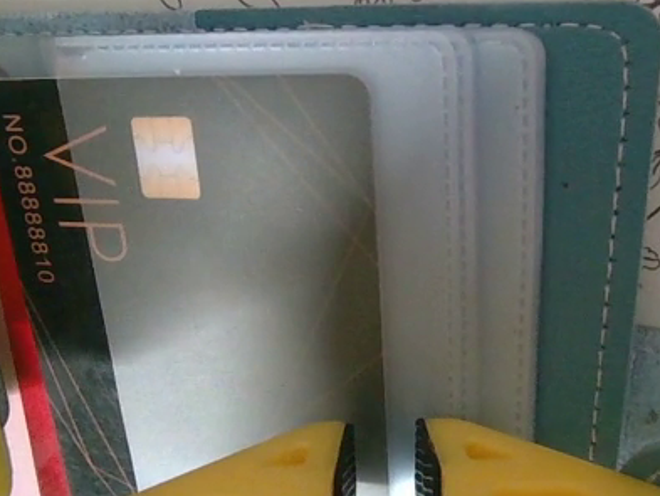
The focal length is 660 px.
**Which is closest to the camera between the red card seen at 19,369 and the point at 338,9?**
the point at 338,9

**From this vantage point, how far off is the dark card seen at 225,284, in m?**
0.090m

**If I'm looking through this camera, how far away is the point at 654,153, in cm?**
7.1cm

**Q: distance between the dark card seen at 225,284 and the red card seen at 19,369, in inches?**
1.6in

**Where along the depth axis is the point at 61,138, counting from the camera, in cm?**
8.9cm

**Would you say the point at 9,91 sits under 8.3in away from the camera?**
yes

